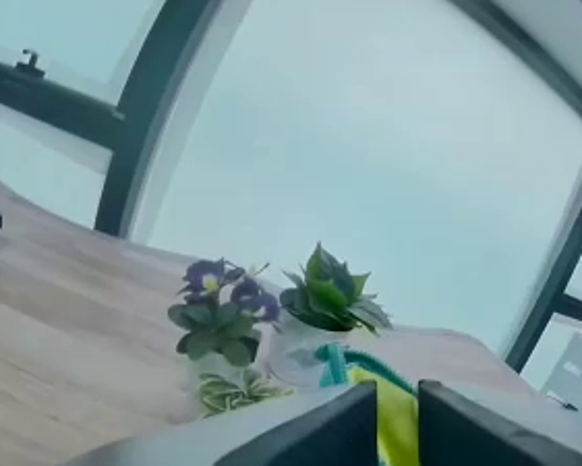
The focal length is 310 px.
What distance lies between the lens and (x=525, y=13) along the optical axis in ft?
2.33

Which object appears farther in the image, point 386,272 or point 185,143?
point 386,272

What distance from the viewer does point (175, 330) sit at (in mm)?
422

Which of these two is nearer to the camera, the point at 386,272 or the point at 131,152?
the point at 131,152

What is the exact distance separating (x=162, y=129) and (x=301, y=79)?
0.42m

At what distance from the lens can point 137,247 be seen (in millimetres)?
613

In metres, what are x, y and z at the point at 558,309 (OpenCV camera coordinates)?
(1.235, 0.382, 1.090)

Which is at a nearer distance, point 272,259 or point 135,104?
point 135,104

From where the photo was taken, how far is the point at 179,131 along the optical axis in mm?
924

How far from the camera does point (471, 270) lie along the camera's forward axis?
1.09 m

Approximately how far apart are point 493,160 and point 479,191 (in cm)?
13.5

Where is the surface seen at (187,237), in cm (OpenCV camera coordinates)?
(-32.4, 1.3, 100.5)

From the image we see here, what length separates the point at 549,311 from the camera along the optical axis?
105.3 centimetres

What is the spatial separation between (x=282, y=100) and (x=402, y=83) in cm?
38.7

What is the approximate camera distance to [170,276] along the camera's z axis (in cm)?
55.8

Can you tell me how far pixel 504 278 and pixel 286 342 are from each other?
3.827 feet

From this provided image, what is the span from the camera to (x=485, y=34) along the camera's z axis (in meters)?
0.85

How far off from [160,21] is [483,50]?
3.366ft

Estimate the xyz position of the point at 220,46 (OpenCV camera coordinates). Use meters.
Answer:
(-0.229, -0.534, 0.864)

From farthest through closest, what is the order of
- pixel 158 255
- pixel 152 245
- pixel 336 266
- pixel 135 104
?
pixel 152 245 > pixel 135 104 > pixel 158 255 > pixel 336 266

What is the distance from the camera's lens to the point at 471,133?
3.102ft

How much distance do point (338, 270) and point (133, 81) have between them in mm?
751

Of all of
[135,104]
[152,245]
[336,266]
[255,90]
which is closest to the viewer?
[336,266]
